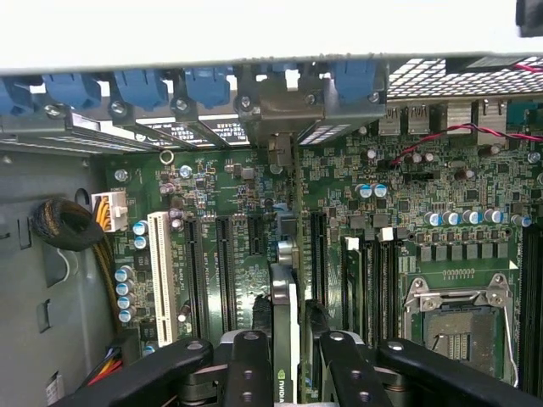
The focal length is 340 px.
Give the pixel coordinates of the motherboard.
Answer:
[399,221]

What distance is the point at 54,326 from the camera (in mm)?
170

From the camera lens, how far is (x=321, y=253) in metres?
0.22

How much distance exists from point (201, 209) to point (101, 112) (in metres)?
0.12

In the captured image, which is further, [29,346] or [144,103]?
[29,346]

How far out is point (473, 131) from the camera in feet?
0.62

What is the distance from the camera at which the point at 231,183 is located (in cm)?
21.7

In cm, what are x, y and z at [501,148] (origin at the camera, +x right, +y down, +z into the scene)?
(15.2, -3.9, 21.8)

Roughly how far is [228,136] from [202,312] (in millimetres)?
121

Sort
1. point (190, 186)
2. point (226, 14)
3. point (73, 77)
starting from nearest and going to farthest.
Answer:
point (226, 14) < point (73, 77) < point (190, 186)

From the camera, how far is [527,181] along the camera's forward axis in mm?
221

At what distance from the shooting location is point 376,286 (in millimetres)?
224

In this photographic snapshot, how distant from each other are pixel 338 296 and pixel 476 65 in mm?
171

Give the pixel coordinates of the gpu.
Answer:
(286, 331)

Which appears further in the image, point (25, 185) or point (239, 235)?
point (239, 235)

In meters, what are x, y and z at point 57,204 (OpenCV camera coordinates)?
(-0.105, -0.001, 0.163)

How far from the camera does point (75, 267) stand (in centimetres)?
18.1

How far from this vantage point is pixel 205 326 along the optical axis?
0.736ft

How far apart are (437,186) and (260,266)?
0.13 metres
